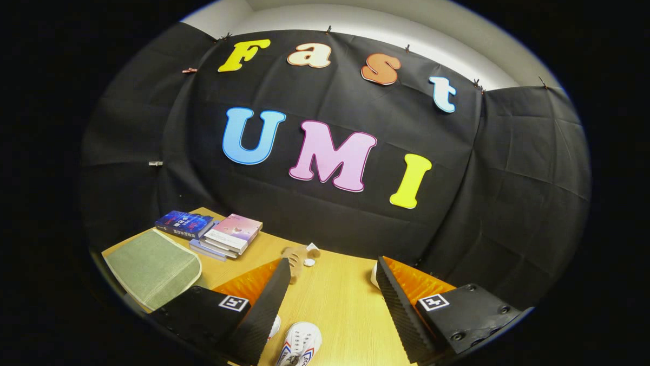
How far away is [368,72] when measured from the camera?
0.713 meters

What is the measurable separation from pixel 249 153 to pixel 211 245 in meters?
0.532

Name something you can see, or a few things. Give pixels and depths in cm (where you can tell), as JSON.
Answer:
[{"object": "wooden table", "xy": [337, 295], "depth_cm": 47.1}, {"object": "black cloth wall", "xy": [517, 202]}, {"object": "green mat", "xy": [154, 268]}]

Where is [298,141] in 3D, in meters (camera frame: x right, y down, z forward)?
(-0.125, -0.222, 0.799)

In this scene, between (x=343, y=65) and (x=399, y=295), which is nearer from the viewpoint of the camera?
(x=399, y=295)

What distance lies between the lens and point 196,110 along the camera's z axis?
816mm

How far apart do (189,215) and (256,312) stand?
0.871 metres

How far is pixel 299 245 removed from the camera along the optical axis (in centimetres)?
80.5

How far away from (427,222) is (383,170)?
0.419 m

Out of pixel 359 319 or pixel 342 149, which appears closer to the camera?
pixel 359 319

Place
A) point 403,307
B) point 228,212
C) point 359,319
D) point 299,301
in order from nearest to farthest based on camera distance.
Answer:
1. point 403,307
2. point 359,319
3. point 299,301
4. point 228,212

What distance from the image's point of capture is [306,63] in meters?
0.733

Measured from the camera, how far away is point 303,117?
0.778m

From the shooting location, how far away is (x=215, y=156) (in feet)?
2.818

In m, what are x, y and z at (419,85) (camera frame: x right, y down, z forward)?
(0.475, -0.589, 0.694)

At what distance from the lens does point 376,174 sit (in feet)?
2.611

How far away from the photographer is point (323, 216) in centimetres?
85.0

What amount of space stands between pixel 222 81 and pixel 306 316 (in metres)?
1.340
